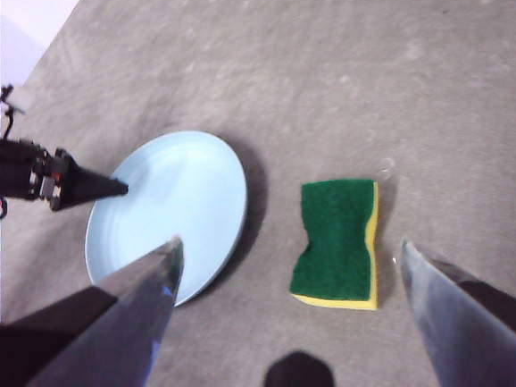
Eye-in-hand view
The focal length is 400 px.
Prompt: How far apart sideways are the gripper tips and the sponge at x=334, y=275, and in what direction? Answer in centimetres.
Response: Right by 3.3 cm

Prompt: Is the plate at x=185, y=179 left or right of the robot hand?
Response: Left

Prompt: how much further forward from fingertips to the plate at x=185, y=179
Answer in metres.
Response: 0.325 m

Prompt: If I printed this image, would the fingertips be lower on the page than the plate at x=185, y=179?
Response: Yes

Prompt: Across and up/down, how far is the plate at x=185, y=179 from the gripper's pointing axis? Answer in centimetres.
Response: Left by 12.6 cm; down by 10.9 cm

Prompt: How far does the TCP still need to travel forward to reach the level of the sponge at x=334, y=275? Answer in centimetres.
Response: 14.7 cm

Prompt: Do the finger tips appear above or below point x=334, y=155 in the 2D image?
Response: Below

